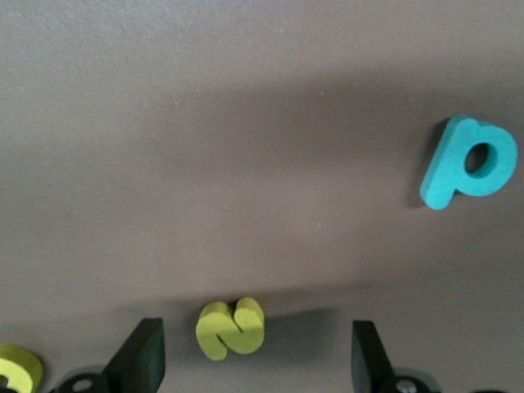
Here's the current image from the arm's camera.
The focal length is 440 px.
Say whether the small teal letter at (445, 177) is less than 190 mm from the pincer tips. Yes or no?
yes
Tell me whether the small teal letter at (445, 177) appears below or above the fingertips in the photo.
above
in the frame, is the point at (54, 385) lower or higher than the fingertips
lower
